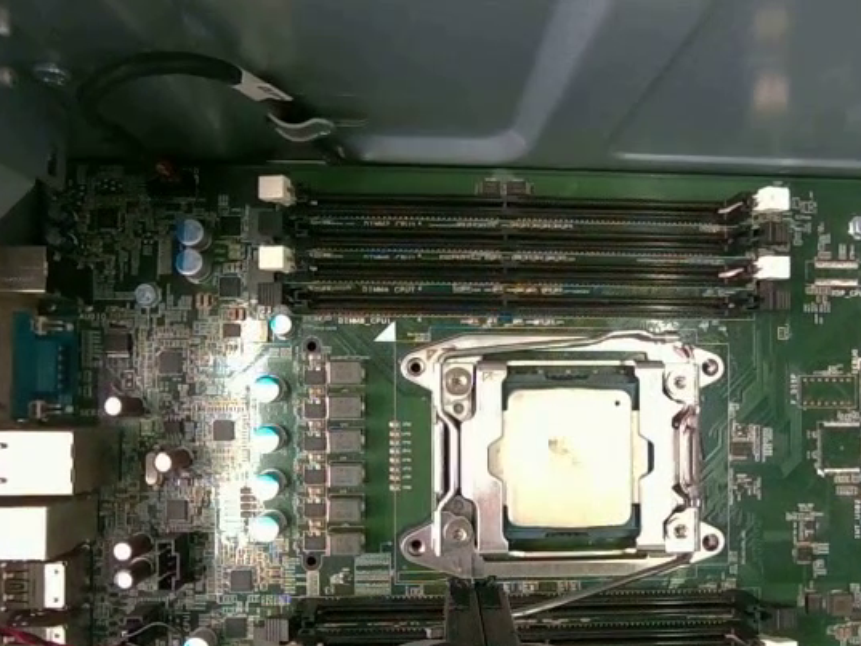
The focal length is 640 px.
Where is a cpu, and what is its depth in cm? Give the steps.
Pixel: (571, 460)
Edge pixels: (489, 457), (634, 457)
Size in pixels = 634 - 489 = 145 px
True size: about 4.5 cm
Depth = focal length * true size / size in pixels = 640 * 4.5 / 145 = 19.9 cm
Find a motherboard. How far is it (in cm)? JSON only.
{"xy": [140, 241], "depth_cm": 19.7}
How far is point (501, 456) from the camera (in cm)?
19.6
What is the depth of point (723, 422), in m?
0.207
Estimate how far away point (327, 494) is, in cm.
19.7
